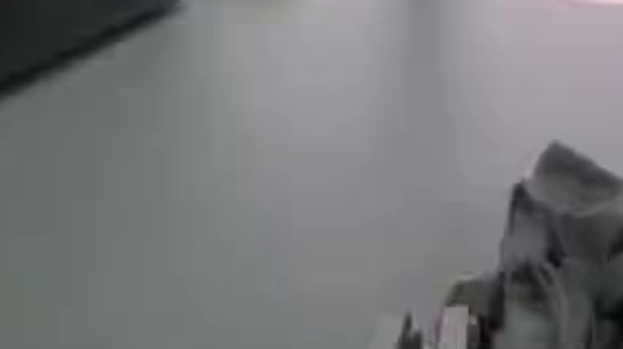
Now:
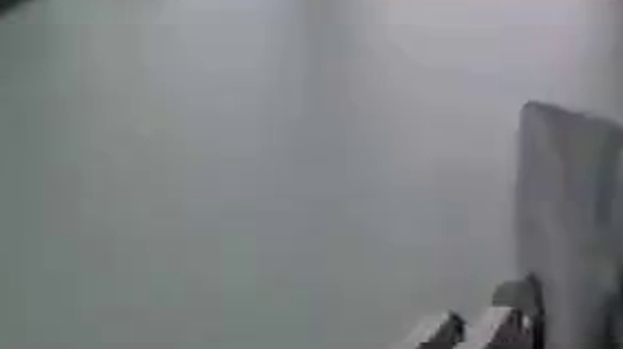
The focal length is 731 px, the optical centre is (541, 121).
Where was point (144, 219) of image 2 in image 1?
[270, 202]
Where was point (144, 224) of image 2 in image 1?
[270, 206]
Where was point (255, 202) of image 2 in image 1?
[366, 193]
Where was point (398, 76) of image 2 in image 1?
[498, 88]
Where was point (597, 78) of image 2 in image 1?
out of view
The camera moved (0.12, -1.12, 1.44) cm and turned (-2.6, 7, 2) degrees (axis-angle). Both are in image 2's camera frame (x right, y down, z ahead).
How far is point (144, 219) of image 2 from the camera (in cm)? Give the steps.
In image 1: (270, 202)
Lens distortion: small
Corrected for the turn = (270, 202) rotated by (2.6, -7, -2) degrees = (167, 184)
Disparity in y = 184 - 219 = -35 px
Pixels from centre = 184 - 121 = 63 px
Depth = (focal length · move down - pixels from centre · move ahead) / disparity = (731 · (-1.12) - 63 · 1.44) / (-35) = (-818.72 - 90.72) / (-35) = -909.44 / (-35) = 26.0 cm
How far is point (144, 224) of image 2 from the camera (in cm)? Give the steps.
In image 1: (270, 206)
Lens distortion: small
Corrected for the turn = (270, 206) rotated by (2.6, -7, -2) degrees = (167, 188)
Disparity in y = 188 - 224 = -36 px
Pixels from centre = 188 - 121 = 67 px
Depth = (focal length · move down - pixels from centre · move ahead) / disparity = (731 · (-1.12) - 67 · 1.44) / (-36) = (-818.72 - 96.48) / (-36) = -915.2 / (-36) = 25.4 cm
